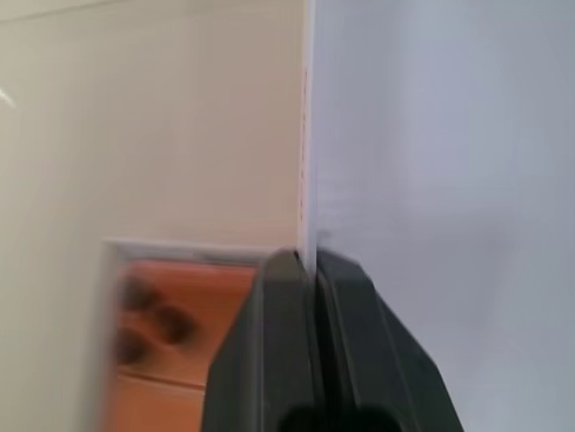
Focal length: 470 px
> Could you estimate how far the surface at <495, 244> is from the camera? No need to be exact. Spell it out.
fourteen centimetres
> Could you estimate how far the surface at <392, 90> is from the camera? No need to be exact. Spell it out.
fifteen centimetres
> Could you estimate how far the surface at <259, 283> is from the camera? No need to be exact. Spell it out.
eight centimetres
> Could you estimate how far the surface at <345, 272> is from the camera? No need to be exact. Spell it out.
eight centimetres
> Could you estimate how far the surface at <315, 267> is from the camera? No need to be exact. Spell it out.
eight centimetres
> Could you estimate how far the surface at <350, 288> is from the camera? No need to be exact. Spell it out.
seven centimetres
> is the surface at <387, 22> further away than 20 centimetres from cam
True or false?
false
